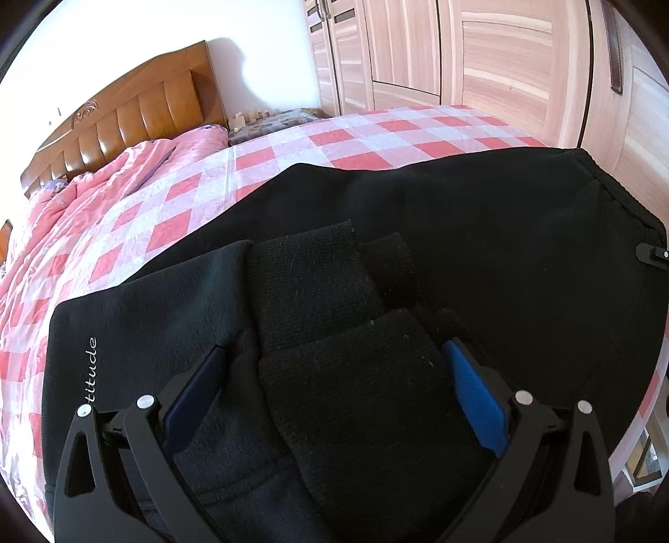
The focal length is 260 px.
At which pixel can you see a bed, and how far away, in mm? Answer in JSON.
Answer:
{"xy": [335, 142], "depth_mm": 327}

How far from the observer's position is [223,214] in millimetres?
198

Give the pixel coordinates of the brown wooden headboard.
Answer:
(138, 109)

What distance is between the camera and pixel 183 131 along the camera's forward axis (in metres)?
1.144

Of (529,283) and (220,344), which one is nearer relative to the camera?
(220,344)

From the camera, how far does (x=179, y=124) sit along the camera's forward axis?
1.107 metres

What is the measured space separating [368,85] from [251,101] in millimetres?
915

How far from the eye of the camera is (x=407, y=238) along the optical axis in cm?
16.6

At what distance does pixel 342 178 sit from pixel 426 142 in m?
0.182

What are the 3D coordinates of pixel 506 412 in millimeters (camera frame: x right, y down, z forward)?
(52, 41, 57)

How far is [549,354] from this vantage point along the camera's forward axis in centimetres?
10.4

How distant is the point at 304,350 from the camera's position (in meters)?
0.106

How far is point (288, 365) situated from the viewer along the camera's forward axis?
10.3cm

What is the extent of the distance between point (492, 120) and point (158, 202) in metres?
0.631

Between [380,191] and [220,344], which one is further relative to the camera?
[380,191]

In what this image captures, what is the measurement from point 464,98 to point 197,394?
72.0 cm

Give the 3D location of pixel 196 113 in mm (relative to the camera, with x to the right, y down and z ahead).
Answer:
(-797, -930, 1115)

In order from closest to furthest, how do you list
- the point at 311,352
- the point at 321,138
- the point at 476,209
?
the point at 311,352 → the point at 476,209 → the point at 321,138

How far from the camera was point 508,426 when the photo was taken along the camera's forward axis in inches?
2.10

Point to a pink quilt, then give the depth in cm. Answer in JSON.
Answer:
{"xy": [138, 163], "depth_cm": 79.7}

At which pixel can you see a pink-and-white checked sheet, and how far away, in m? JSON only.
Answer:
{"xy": [176, 196], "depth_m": 0.301}
